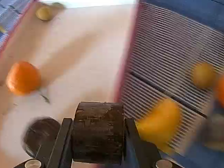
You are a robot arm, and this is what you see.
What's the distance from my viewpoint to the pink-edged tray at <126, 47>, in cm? 21.8 cm
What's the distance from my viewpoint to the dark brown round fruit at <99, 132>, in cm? 10.4 cm
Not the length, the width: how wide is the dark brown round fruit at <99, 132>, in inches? 1.1 in
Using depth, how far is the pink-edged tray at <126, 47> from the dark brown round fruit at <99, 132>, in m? 0.129 m
